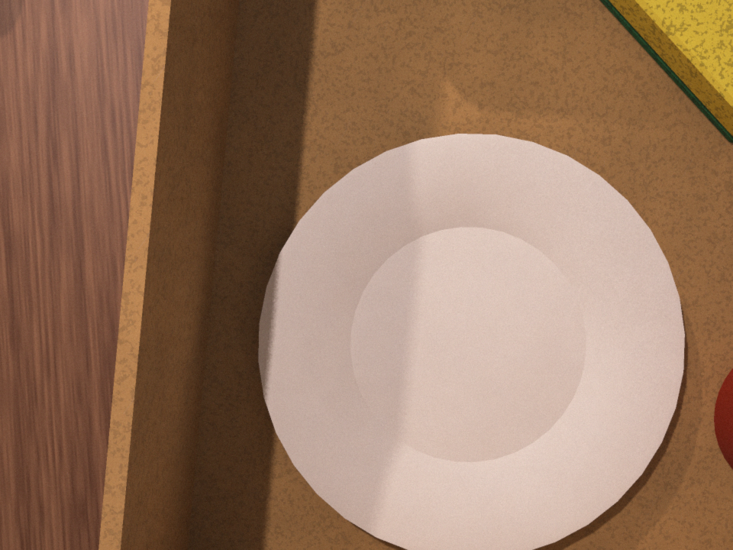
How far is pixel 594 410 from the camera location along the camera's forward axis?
371 mm

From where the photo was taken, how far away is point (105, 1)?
1.238 feet

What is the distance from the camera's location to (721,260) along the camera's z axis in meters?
0.377

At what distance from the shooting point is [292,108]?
375mm

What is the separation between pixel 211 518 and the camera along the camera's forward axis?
1.248 ft

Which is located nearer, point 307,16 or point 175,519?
point 175,519

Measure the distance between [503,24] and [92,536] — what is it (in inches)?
12.49

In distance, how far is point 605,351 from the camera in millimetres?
371

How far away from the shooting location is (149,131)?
259 millimetres

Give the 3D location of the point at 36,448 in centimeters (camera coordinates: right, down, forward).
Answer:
(-16.1, 8.5, 38.3)

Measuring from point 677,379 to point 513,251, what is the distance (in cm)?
9.5

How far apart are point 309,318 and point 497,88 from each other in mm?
141

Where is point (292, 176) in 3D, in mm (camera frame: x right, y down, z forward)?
(-35, -47, 376)

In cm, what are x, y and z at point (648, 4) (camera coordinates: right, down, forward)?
(12.4, -11.9, 34.5)

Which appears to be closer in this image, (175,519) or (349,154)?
(175,519)

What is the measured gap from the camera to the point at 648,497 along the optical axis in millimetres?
380

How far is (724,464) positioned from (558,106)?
0.625 feet

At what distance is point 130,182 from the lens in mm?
379

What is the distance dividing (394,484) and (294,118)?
0.591 feet

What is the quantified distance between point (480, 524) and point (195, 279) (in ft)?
0.570
